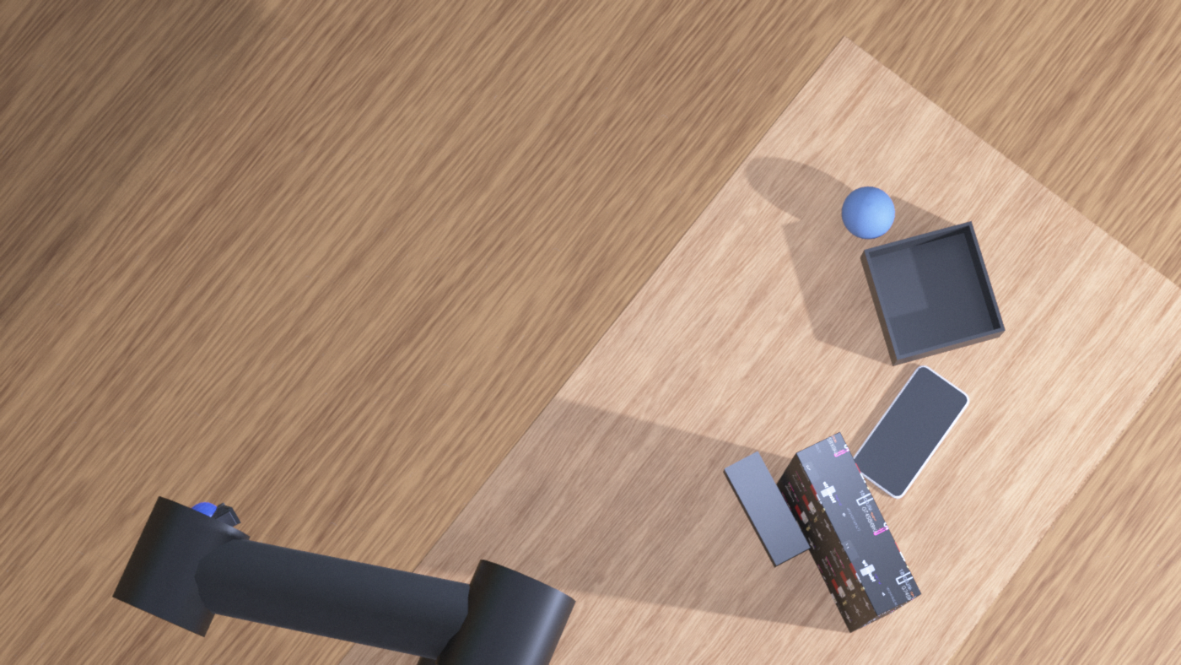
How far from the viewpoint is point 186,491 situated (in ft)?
13.473

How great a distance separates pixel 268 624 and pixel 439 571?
2.208 ft

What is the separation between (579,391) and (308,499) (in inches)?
40.39

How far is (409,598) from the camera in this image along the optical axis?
243.7 centimetres

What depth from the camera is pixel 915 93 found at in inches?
128.88

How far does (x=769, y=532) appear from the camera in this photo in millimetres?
3136

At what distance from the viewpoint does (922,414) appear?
125.52 inches

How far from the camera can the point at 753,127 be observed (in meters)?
4.226

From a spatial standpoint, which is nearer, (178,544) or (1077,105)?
(178,544)

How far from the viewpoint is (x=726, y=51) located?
4.249 m

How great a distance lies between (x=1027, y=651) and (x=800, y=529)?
1054mm

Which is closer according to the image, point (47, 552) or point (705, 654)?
point (705, 654)

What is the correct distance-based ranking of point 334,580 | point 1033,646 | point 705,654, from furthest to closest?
point 1033,646 → point 705,654 → point 334,580

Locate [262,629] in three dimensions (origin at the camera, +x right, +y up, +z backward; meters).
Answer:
(-0.521, -0.471, -4.067)

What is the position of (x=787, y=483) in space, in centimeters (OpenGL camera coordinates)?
(23.7, -18.2, -308.0)

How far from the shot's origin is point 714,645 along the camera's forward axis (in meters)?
3.142

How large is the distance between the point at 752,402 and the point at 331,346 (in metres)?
1.140
